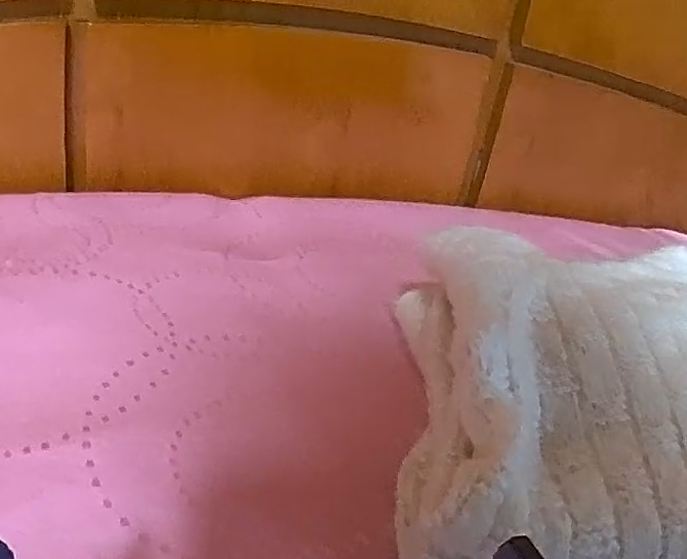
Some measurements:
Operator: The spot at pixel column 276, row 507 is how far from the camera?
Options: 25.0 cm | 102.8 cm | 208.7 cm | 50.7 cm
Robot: 25.0 cm
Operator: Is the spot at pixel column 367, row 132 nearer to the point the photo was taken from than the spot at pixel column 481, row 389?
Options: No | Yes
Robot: No
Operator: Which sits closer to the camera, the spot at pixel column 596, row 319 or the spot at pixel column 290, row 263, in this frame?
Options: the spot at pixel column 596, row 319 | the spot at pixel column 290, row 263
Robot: the spot at pixel column 596, row 319
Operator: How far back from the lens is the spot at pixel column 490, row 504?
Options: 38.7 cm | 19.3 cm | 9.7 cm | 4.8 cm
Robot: 19.3 cm
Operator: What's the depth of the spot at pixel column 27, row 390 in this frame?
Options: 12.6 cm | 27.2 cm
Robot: 27.2 cm
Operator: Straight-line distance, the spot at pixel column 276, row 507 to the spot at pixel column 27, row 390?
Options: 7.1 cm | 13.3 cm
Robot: 13.3 cm
